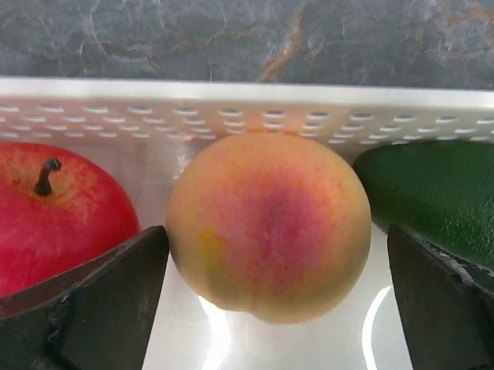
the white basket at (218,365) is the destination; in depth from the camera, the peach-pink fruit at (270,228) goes farther
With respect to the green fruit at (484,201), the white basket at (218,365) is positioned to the left in the frame.
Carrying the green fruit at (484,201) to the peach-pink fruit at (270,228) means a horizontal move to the left in the frame.
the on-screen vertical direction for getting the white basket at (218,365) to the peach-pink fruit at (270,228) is up
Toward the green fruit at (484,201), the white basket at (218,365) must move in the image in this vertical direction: up.
